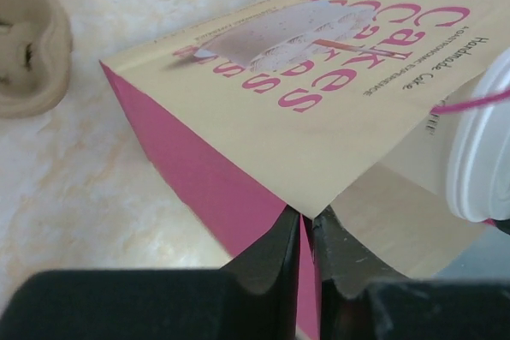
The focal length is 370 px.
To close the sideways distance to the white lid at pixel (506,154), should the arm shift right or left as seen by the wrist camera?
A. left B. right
B.
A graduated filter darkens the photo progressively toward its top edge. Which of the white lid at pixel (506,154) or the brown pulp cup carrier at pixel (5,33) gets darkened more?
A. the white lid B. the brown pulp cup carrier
B.
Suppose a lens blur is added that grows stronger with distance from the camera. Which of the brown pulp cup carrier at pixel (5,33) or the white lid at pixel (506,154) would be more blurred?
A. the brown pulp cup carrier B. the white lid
A.
